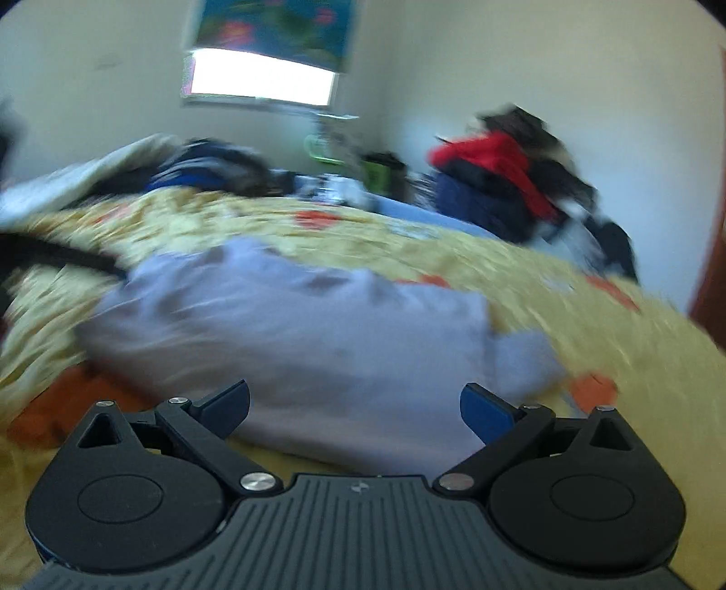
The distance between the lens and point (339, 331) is 26.7cm.
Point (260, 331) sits 24.8cm from the camera.
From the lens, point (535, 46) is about 153.9cm away.
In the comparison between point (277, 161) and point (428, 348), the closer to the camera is point (428, 348).
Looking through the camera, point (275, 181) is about 85.8cm away.
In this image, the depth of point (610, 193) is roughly 148.6cm.
